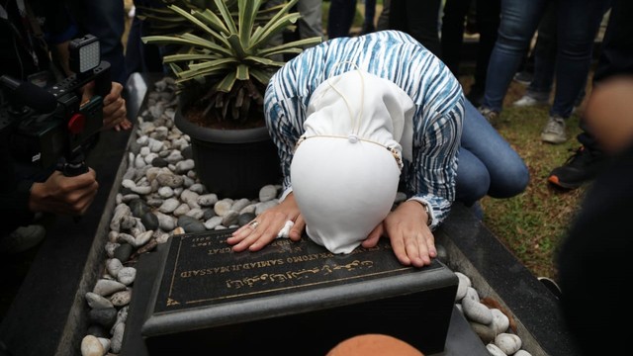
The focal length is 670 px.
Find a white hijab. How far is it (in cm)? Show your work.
Pixel: (350, 157)
Endpoints: (328, 248), (370, 74)
Size in pixels = sqrt((370 - 328)^2 + (248 - 74)^2) = 179 px
Physical size ≈ 33.3 cm
Depth = focal length * physical size / size in pixels = 670 * 33.3 / 179 = 124.6 cm
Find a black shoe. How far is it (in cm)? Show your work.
Pixel: (578, 169)
Endpoints: (551, 183), (603, 155)
Size in pixels = sqrt((603 - 551)^2 + (183 - 155)^2) = 59 px
Physical size ≈ 19.3 cm
Depth = focal length * physical size / size in pixels = 670 * 19.3 / 59 = 219.2 cm
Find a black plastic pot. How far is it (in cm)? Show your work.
Pixel: (231, 158)
Endpoints: (174, 121), (280, 182)
Size in pixels = sqrt((280 - 174)^2 + (182 - 121)^2) = 122 px
Physical size ≈ 33.7 cm
Depth = focal length * physical size / size in pixels = 670 * 33.7 / 122 = 185.1 cm
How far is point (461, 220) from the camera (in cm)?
174.4
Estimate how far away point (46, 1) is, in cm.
198.7
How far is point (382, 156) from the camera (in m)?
1.236
